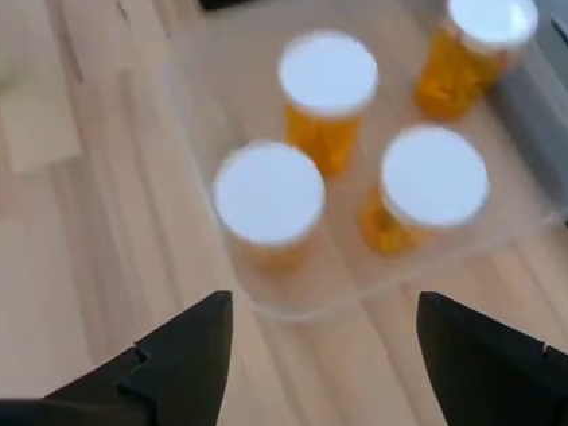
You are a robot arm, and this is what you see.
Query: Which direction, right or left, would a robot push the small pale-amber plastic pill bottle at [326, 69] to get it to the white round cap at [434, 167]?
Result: Right
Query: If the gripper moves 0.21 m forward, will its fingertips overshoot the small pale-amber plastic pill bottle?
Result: Yes
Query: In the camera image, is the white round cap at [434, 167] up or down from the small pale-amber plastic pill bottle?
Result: Down
